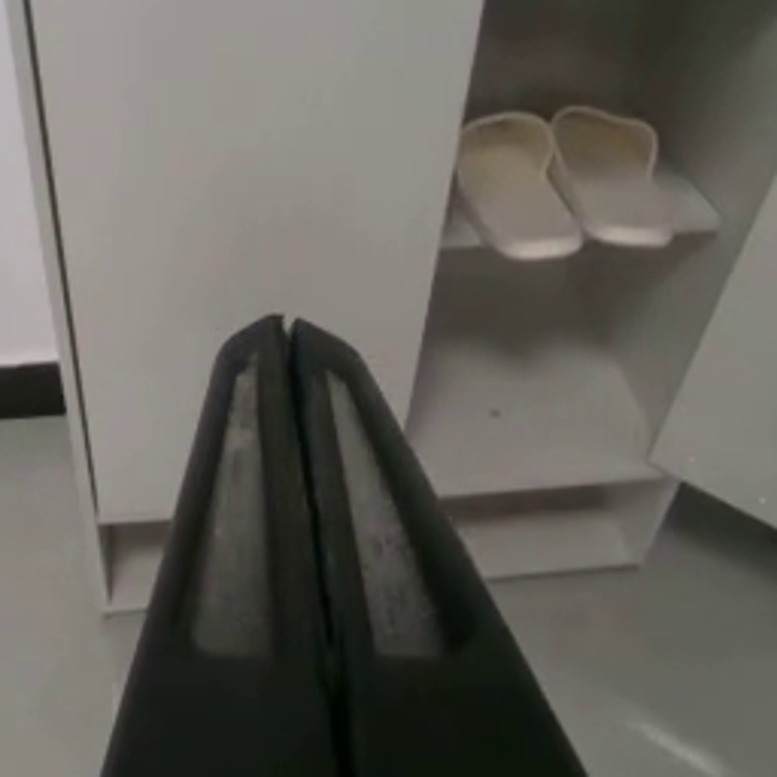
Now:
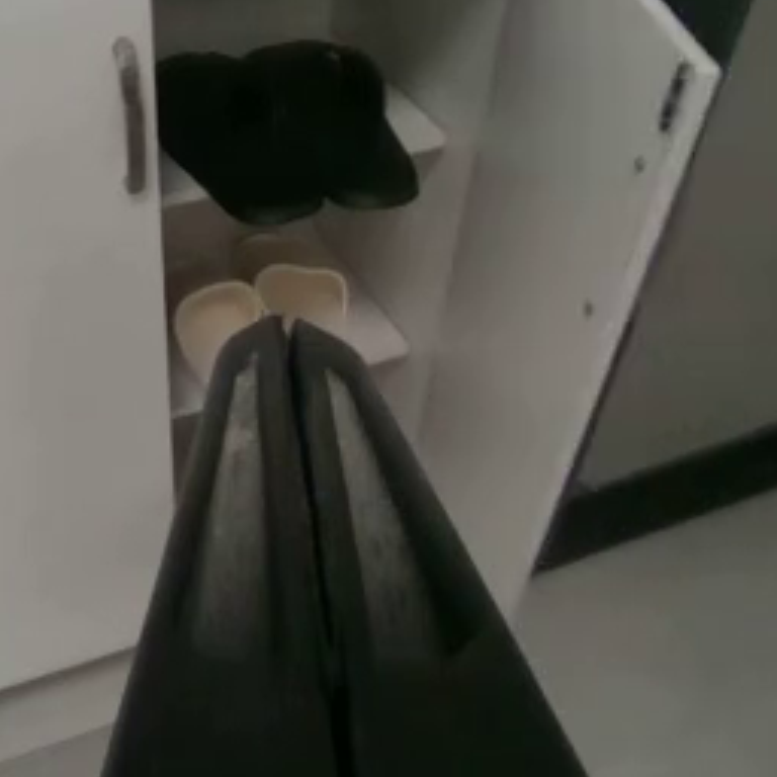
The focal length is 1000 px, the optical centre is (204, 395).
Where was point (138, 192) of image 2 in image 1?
out of view
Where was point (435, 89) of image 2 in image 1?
out of view
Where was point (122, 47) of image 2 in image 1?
out of view
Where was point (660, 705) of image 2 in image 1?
out of view
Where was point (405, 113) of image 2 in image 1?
out of view
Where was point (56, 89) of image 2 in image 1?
out of view
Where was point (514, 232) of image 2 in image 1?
out of view
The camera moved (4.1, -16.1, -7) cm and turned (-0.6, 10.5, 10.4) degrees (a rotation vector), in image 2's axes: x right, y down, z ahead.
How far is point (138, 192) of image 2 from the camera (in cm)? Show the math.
Same point in image 1: out of view, so can't triangulate
Estimated depth ≈ 59.5 cm
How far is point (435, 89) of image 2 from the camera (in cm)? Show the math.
Same point in image 1: out of view, so can't triangulate
Estimated depth ≈ 75.1 cm
